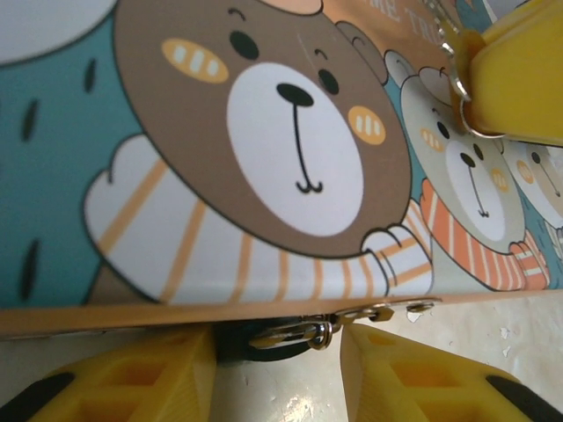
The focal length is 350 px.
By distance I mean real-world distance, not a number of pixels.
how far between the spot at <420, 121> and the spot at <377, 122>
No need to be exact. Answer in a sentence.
The spot at <420, 121> and the spot at <377, 122> sit about 15 mm from each other.

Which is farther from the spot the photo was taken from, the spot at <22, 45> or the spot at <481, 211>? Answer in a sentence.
Of the spot at <22, 45> and the spot at <481, 211>, the one farther from the camera is the spot at <481, 211>.

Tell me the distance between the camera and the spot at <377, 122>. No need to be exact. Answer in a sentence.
The estimated depth of the spot at <377, 122> from the camera is 62 mm.

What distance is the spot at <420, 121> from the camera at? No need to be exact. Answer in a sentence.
From the lens, the spot at <420, 121> is about 71 mm away.

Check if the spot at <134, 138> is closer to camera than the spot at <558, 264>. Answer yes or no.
yes

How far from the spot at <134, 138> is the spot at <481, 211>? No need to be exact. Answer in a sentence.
The real-world distance between the spot at <481, 211> and the spot at <134, 138> is approximately 69 mm.

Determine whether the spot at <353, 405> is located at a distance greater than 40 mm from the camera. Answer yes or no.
yes

